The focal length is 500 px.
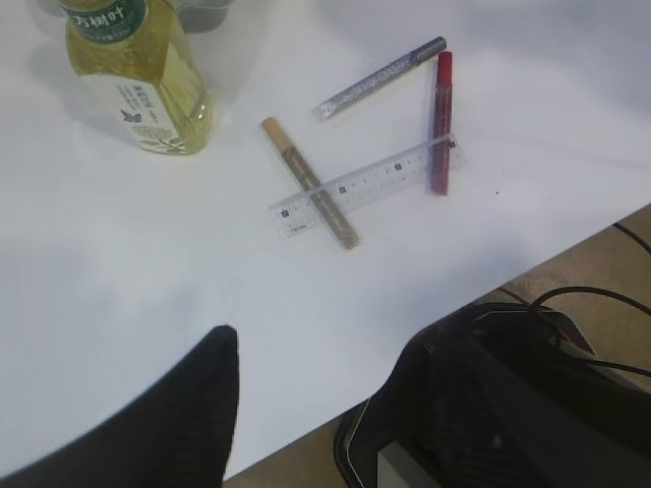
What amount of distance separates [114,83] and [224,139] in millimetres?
128

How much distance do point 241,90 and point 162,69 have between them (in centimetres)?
13.5

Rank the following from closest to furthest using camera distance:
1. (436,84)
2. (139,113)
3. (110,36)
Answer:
(110,36), (139,113), (436,84)

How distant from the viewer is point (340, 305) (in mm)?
395

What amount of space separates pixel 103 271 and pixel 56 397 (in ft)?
0.314

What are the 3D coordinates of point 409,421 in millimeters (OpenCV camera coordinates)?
(162, 380, 979)

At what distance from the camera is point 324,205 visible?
40.7cm

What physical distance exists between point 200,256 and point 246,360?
0.292ft

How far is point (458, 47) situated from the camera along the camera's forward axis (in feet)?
1.473

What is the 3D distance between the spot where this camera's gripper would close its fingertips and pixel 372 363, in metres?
0.278

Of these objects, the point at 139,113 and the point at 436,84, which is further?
the point at 436,84

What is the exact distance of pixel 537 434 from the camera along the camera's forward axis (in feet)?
0.243

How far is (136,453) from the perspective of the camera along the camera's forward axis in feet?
0.226

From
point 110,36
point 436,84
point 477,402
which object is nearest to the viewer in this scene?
point 477,402

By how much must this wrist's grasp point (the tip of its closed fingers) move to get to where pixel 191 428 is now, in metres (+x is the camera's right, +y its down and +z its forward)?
(-0.025, 0.002, -0.036)

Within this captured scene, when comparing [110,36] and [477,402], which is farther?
[110,36]

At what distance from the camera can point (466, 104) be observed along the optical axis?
43.7 cm

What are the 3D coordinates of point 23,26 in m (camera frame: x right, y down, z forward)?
(-0.263, -0.174, 0.439)

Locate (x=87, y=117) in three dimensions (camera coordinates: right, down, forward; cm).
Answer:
(-19.9, -9.1, 42.2)

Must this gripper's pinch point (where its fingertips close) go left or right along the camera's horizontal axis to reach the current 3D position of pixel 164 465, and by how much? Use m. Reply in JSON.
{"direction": "left", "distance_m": 0.025}

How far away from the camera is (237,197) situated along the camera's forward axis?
411 millimetres

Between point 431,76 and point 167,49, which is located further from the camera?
point 431,76

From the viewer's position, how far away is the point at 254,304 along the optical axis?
15.45 inches

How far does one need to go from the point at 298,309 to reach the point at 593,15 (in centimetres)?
37.6

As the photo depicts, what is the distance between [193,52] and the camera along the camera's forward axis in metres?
0.439

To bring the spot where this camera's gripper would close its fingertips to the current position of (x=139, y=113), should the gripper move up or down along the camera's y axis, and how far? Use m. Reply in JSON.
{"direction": "up", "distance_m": 0.107}

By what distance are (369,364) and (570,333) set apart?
0.914 m
